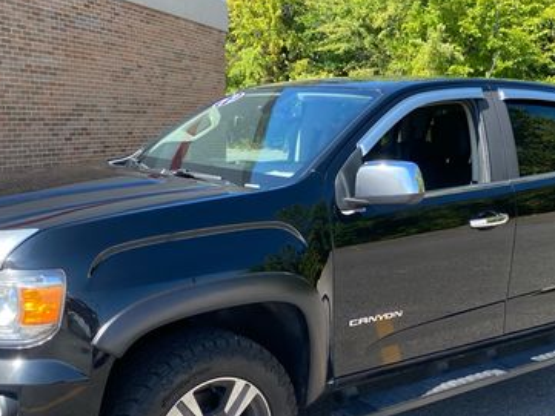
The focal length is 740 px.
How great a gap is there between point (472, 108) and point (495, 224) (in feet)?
2.17

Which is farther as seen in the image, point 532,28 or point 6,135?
point 532,28

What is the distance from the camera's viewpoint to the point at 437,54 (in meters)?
26.7

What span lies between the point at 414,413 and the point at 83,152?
869 centimetres

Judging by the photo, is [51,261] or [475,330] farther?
[475,330]

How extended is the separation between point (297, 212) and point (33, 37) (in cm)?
852

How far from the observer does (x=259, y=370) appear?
115 inches

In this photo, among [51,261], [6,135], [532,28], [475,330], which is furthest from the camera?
[532,28]

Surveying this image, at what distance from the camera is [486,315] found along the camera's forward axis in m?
3.75

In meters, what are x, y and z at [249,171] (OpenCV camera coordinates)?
(-0.13, -0.17, 3.40)

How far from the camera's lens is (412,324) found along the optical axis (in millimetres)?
3433

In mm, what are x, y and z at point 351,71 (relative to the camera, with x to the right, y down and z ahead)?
(3066, -5645, 30921)

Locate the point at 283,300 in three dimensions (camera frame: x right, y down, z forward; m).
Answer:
(0.02, 0.37, 2.92)

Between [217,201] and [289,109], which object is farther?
[289,109]

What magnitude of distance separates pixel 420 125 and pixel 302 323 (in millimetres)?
1356

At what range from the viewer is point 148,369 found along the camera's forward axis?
2682 millimetres

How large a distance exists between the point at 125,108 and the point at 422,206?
32.8ft

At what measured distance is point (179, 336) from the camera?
2797 millimetres

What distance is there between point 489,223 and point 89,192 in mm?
1937

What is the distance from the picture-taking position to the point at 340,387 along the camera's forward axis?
3.27m

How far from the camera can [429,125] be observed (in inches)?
153

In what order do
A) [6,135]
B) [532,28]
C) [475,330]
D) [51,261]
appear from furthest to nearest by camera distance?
[532,28], [6,135], [475,330], [51,261]

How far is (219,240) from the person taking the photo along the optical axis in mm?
2805
